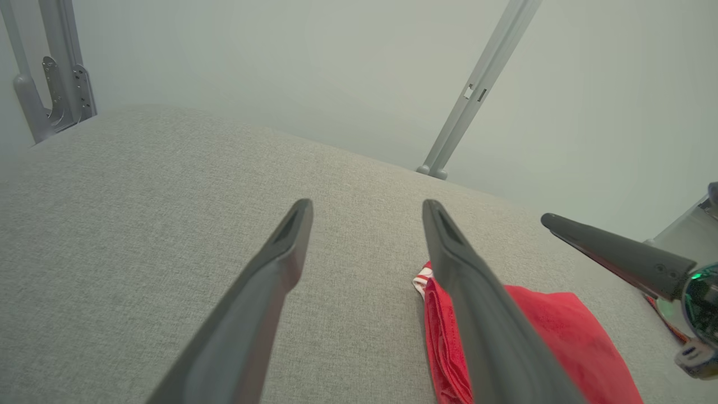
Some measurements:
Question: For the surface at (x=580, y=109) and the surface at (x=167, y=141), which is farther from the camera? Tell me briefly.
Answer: the surface at (x=580, y=109)

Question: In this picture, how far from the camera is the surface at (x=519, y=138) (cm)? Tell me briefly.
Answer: Looks like 74.4 centimetres.

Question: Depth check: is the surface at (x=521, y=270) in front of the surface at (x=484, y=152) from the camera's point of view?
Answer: Yes

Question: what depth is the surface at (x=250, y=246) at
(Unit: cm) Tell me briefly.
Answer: Depth: 25.6 centimetres.

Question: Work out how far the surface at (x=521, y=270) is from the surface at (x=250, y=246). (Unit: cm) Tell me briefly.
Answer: 33.5 centimetres or so.

